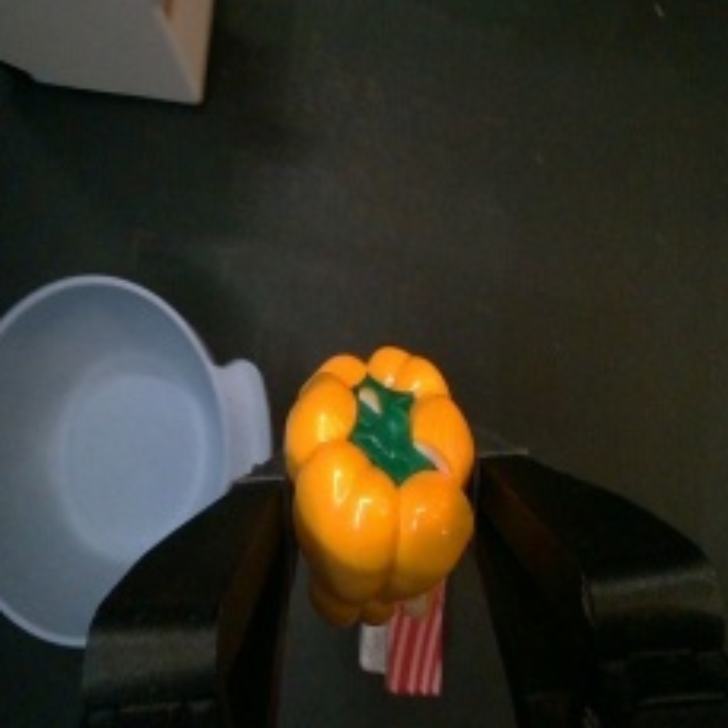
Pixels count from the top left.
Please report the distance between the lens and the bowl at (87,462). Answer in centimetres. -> 25.5 centimetres
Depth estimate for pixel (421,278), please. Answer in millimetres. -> 279 millimetres
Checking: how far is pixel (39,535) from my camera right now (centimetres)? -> 23.4 centimetres
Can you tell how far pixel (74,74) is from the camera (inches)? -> 10.5 inches
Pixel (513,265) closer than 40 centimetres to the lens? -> yes
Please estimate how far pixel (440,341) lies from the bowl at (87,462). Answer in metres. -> 0.192 metres
